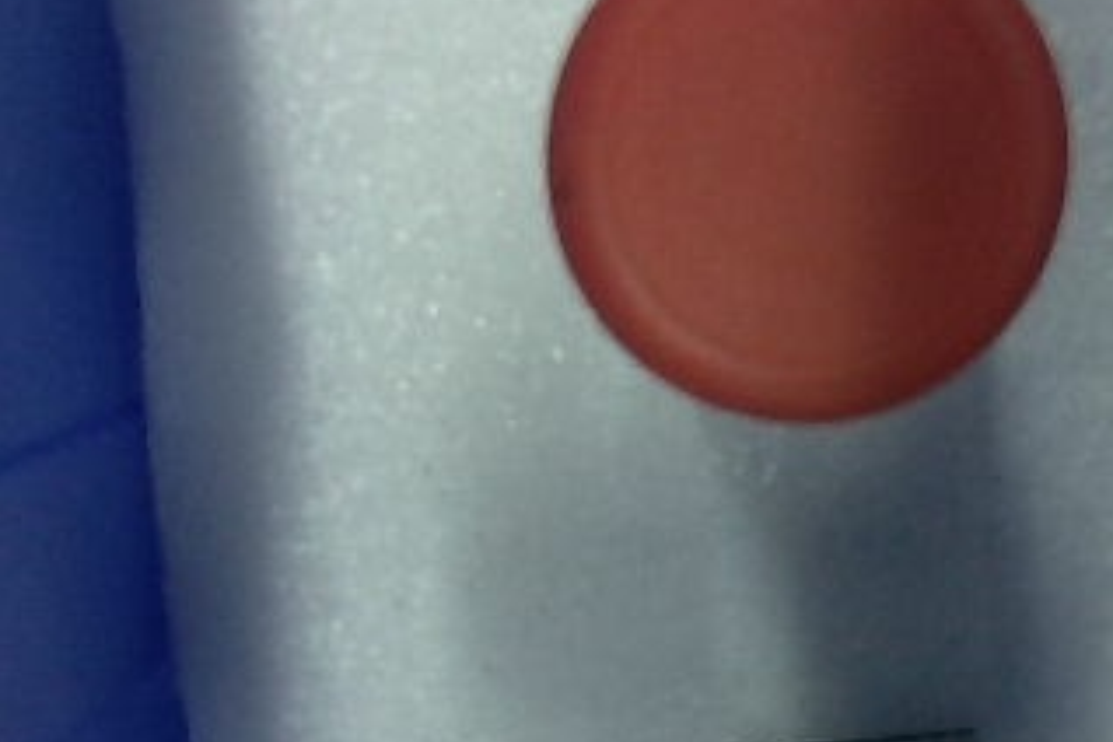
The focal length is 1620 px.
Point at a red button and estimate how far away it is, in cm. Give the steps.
Location: (810, 134)
Edges: (551, 155), (1065, 155)
Span in the image = 1065 - 551 = 514 px
Actual span ≈ 3.7 cm
Distance = focal length * actual span / span in the image = 1620 * 3.7 / 514 = 11.7 cm
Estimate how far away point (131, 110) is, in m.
0.191
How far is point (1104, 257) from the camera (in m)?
0.195
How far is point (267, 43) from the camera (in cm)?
18.9
